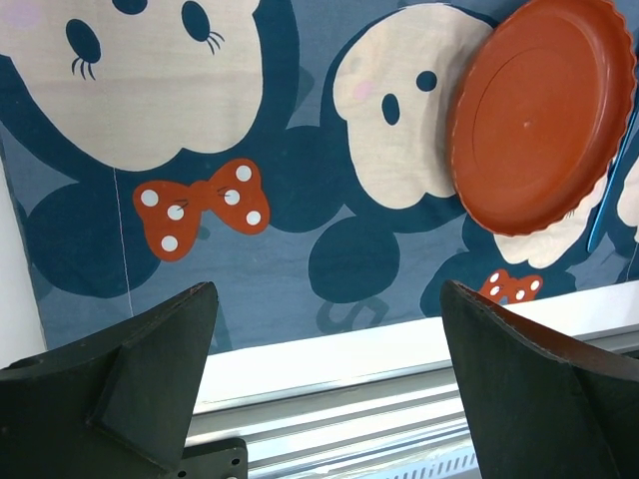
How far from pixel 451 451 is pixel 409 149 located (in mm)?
333

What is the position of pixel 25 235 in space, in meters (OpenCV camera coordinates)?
(-0.164, -0.003, 0.211)

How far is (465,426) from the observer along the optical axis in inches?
16.23

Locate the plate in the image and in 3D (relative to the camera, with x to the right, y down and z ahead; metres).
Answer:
[539,110], at (0.167, -0.101, 0.300)

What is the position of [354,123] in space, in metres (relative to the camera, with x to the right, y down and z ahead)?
(0.020, -0.076, 0.253)

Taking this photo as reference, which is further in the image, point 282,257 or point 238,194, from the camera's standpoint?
point 282,257

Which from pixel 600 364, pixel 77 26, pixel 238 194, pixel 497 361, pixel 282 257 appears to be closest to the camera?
pixel 600 364

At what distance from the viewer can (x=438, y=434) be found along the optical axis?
0.40 meters

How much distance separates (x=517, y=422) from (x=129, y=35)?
231 mm

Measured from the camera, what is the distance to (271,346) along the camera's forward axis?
0.29m

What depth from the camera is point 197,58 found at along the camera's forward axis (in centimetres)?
20.9

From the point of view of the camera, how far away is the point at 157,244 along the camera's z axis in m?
0.24

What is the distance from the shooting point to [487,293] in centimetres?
35.2

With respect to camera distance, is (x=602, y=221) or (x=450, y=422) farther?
(x=450, y=422)

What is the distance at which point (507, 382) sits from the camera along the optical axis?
0.306ft

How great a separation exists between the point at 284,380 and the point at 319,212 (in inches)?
5.57

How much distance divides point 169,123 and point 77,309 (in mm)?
126

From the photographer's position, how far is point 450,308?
0.14 metres
